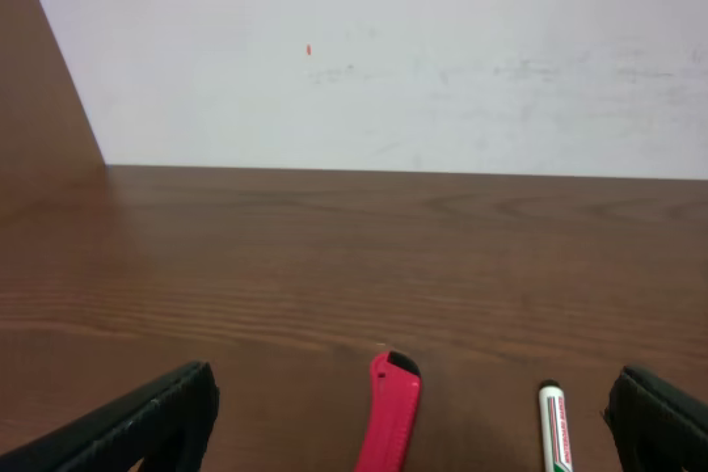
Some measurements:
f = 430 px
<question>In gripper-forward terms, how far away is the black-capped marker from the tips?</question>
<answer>Close to 4.4 inches.</answer>
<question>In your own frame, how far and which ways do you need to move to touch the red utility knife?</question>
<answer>0.5 inches to the left, 5.9 inches down and 4.7 inches forward in the hand's frame.</answer>
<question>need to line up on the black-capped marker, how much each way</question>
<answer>The offset is 3.5 inches to the right and 5.7 inches down.</answer>
